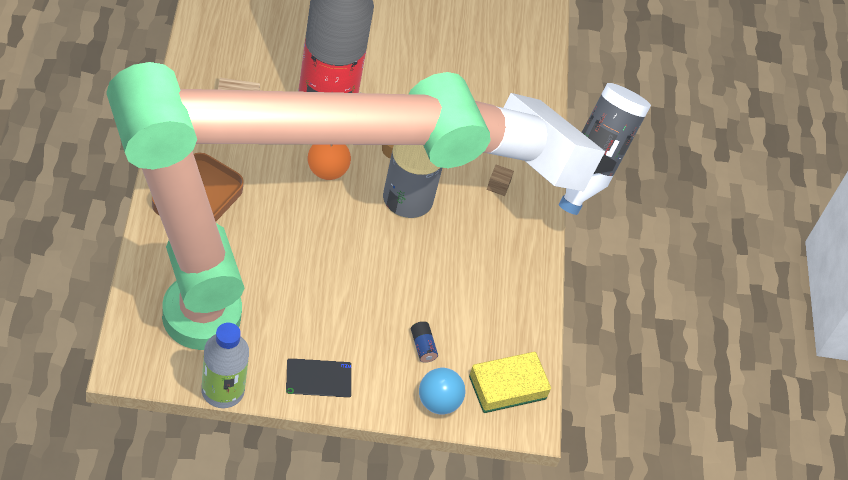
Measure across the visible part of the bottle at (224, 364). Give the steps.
Real size: about 5.6 cm
Edges: (203, 363), (247, 367)
Size in the image = sqrt((247 - 203)^2 + (367 - 363)^2) = 44 px
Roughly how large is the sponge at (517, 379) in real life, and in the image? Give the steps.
Real size: about 9.9 cm
Edges: (474, 389), (545, 374)
Size in the image = sqrt((545 - 474)^2 + (389 - 374)^2) = 73 px
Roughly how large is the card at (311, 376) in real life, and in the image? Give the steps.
Real size: about 8.4 cm
Edges: (287, 375), (351, 379)
Size in the image = sqrt((351 - 287)^2 + (379 - 375)^2) = 64 px
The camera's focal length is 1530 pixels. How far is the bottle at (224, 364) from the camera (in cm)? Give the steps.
Distance from the camera = focal length * real size / size in the image = 1530 * 5.6 / 44 = 194.7 cm
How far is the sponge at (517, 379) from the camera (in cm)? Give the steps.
Distance from the camera = focal length * real size / size in the image = 1530 * 9.9 / 73 = 207.5 cm
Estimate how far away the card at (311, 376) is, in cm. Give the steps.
Distance from the camera = focal length * real size / size in the image = 1530 * 8.4 / 64 = 200.8 cm
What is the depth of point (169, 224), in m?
1.82
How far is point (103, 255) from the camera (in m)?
2.94
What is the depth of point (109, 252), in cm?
295.0
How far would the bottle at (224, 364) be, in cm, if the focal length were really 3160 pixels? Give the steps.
Distance from the camera = focal length * real size / size in the image = 3160 * 5.6 / 44 = 402.2 cm
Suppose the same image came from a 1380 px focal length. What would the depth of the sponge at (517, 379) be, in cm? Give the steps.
Distance from the camera = focal length * real size / size in the image = 1380 * 9.9 / 73 = 187.2 cm
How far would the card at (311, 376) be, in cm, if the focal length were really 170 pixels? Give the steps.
Distance from the camera = focal length * real size / size in the image = 170 * 8.4 / 64 = 22.3 cm
